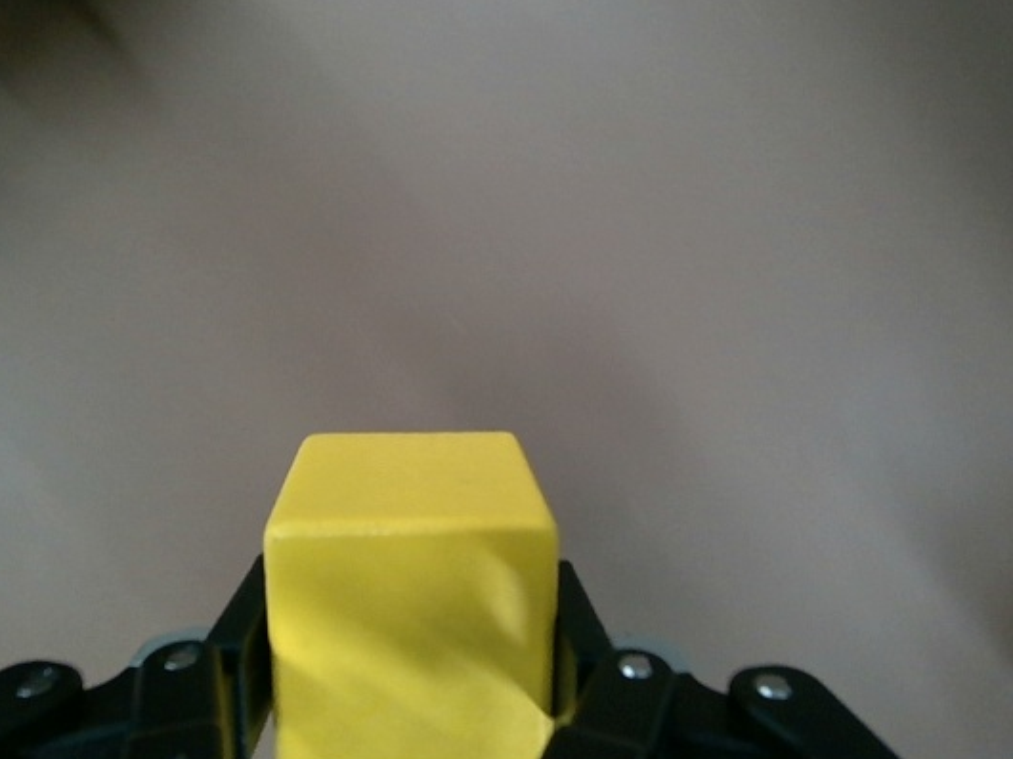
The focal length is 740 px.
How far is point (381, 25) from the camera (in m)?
0.447
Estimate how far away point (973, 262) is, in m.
0.433
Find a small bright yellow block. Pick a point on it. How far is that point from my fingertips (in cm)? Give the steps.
Where the fingertips would meet: at (422, 597), depth ≈ 16.4 cm
Small bright yellow block: at (413, 549), depth ≈ 12.4 cm
Forward = object depth - fingertip depth = 12.4 - 16.4 = -4.0 cm
Right of the fingertips ≈ 0.1 cm
Down from the fingertips ≈ -2.2 cm
Total distance = √(forward² + right² + down²) = √((-4.0)² + 0.1² + (-2.2)²) = 4.6 cm
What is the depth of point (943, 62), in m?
0.413
